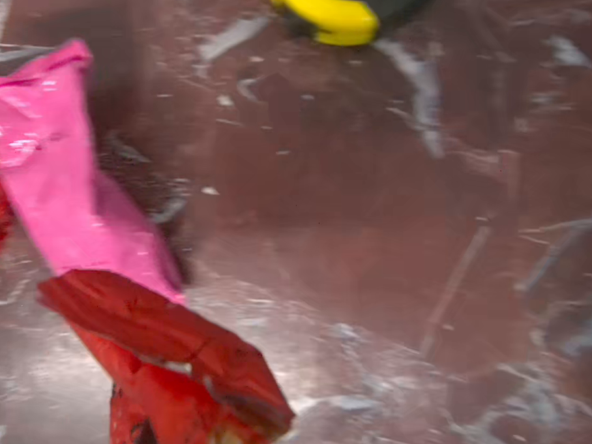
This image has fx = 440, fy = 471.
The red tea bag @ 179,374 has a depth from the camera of 85 mm.
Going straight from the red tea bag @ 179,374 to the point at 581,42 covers 201 mm.
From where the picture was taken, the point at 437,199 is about 212 mm away.
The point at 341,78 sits 201 mm from the camera.
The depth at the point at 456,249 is 216 mm.
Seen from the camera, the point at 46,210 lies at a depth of 164 mm.
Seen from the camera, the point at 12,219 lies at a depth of 191 mm.
